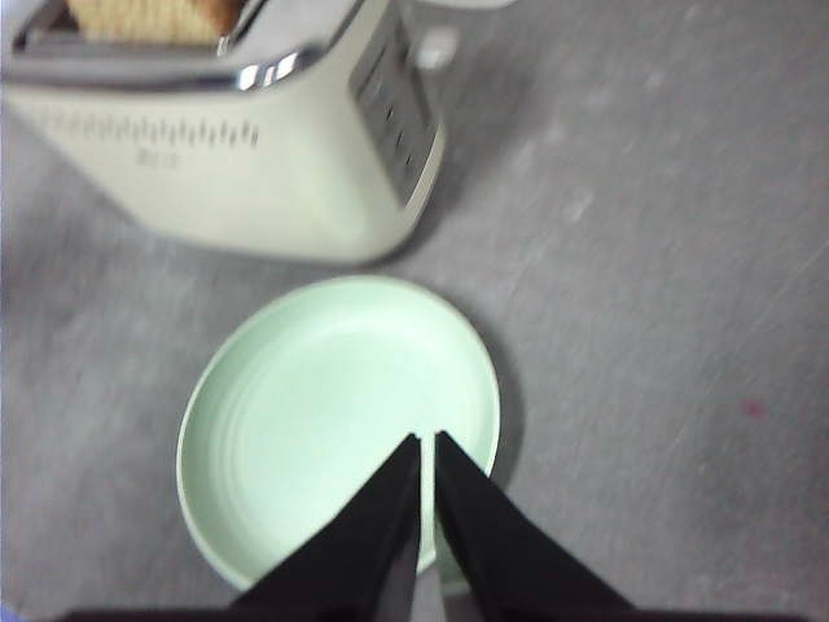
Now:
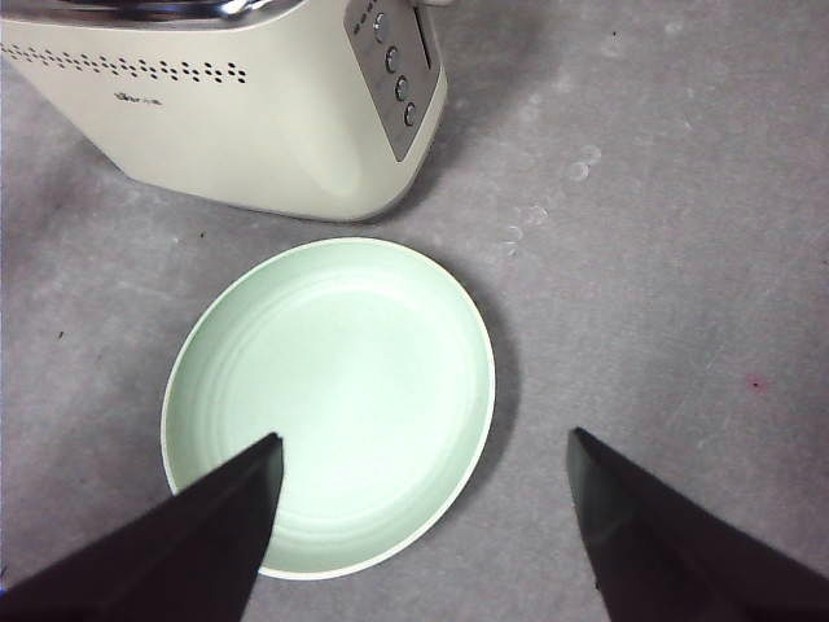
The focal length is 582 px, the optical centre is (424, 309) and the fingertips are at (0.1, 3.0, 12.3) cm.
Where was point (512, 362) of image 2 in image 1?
[516, 393]
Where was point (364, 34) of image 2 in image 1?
[366, 99]
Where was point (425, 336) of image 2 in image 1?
[431, 370]
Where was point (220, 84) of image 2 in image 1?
[234, 147]
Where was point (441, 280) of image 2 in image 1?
[444, 317]
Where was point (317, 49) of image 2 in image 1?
[324, 114]
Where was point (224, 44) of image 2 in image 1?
[239, 113]
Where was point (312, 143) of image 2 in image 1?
[320, 195]
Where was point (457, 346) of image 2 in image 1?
[463, 378]
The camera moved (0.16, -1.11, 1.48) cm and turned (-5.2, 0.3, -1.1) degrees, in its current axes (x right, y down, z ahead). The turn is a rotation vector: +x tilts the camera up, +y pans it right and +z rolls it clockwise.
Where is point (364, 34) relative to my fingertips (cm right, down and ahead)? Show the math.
Match in image 1: (366, 99)
Lens distortion: small
With the camera's turn undone = (366, 99) rotated by (5.2, -0.3, 1.1) degrees = (365, 36)
Parallax in y = 36 − 34 = 2 px, too small to triangulate
Estimated depth ≈ 29.4 cm
Right of the camera = (x − centre x) × depth / focal length = (364 − 424) × 29.4 / 582 = -3.0 cm
Down from the camera = (y − centre y) × depth / focal length = (34 − 309) × 29.4 / 582 = -13.9 cm
From the fingertips = (right, down, depth) − fingertips = (-3.0, -13.9, 29.4) − (0.1, 3.0, 12.3) = (-3.1, -16.9, 17.1) cm
Between the fingers? no
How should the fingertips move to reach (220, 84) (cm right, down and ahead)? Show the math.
Match in image 1: (234, 147)
Lens distortion: small, but the shift is too small to rely on once the turn is undone
Estimated depth ≈ 29.2 cm
Right of the camera ≈ -10.1 cm
Down from the camera ≈ -11.2 cm
From the fingertips = (right, down, depth) − fingertips = (-10.1, -11.2, 29.2) − (0.1, 3.0, 12.3) = (-10.2, -14.2, 16.9) cm
Between the fingers? no
